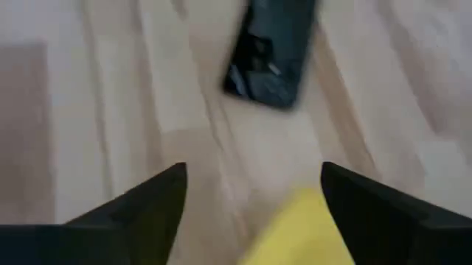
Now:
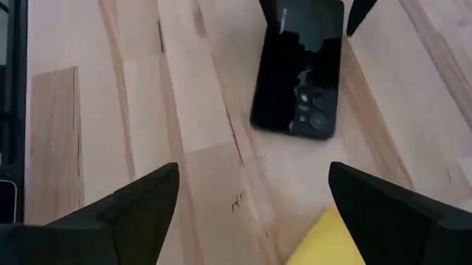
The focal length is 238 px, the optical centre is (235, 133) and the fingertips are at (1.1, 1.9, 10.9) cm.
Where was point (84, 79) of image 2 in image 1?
[54, 57]
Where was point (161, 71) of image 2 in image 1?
[138, 53]
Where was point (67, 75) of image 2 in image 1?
[35, 53]
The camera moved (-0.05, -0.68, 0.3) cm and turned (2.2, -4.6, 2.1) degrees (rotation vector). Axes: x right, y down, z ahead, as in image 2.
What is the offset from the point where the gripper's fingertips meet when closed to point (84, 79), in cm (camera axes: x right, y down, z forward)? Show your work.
Match in image 1: (54, 57)
Lens distortion: small
Without the rotation = (54, 57) rotated by (-2.2, 4.6, -2.1) degrees = (82, 77)
Disparity in x = 82 - 84 = -2 px, too small to triangulate
Depth by eye ≈ 22.3 cm
Right of the camera ≈ -14.3 cm
Down from the camera ≈ -5.1 cm
Offset = (right, down, depth) - fingertips = (-14.3, -5.1, 22.3) - (1.1, 1.9, 10.9) = (-15.4, -7.0, 11.4) cm
Would closing now pinch that exact spot? no
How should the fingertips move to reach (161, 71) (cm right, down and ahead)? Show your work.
Match in image 1: (138, 53)
Lens distortion: small
Without the rotation = (138, 53) rotated by (-2.2, 4.6, -2.1) degrees = (158, 68)
Disparity in x = 158 - 161 = -3 px, too small to triangulate
Depth by eye ≈ 22.4 cm
Right of the camera = (x - centre x) * depth / focal length = (161 - 235) * 22.4 / 238 = -7.0 cm
Down from the camera = (y - centre y) * depth / focal length = (71 - 133) * 22.4 / 238 = -5.8 cm
Offset = (right, down, depth) - fingertips = (-7.0, -5.8, 22.4) - (1.1, 1.9, 10.9) = (-8.1, -7.7, 11.5) cm
Would closing now pinch that exact spot? no
